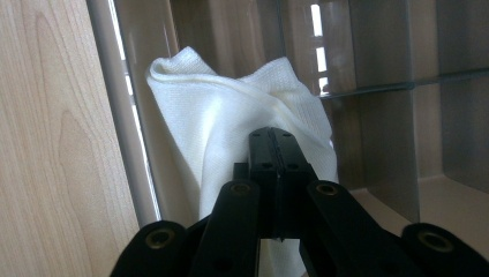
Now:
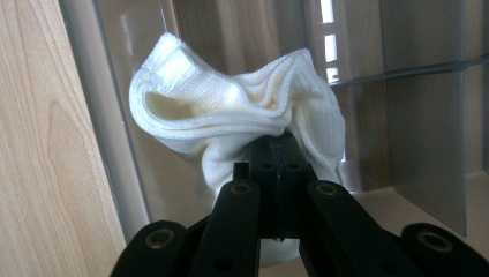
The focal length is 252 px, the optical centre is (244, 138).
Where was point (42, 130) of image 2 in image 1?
[54, 136]
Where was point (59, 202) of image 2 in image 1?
[66, 201]
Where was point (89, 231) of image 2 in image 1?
[93, 228]
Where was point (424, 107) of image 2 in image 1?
[392, 119]
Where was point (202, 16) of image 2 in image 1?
[200, 38]
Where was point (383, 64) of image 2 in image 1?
[356, 81]
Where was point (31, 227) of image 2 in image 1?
[40, 225]
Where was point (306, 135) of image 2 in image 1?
hidden
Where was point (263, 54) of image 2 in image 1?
[252, 72]
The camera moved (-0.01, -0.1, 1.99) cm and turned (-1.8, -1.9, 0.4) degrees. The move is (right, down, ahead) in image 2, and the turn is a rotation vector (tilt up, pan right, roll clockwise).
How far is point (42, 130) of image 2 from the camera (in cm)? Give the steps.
Same point in image 1: (54, 136)
Lens distortion: small
With the camera's turn undone = (54, 136) rotated by (1.8, 1.9, -0.4) degrees = (67, 129)
Shift in x = 67 − 42 = 25 px
Pixels from centre = 67 − 244 = -177 px
Depth = (focal length × move right − pixels from centre × move ahead) / shift = (252 × (-0.01) − (-177) × 1.99) / 25 = (-2.52 − (-352.23)) / 25 = 349.71 / 25 = 14.0 cm
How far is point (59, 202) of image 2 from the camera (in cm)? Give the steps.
Same point in image 1: (66, 201)
Lens distortion: small
With the camera's turn undone = (66, 201) rotated by (1.8, 1.9, -0.4) degrees = (80, 193)
Shift in x = 80 − 59 = 21 px
Pixels from centre = 80 − 244 = -164 px
Depth = (focal length × move right − pixels from centre × move ahead) / shift = (252 × (-0.01) − (-164) × 1.99) / 21 = (-2.52 − (-326.36)) / 21 = 323.84 / 21 = 15.4 cm
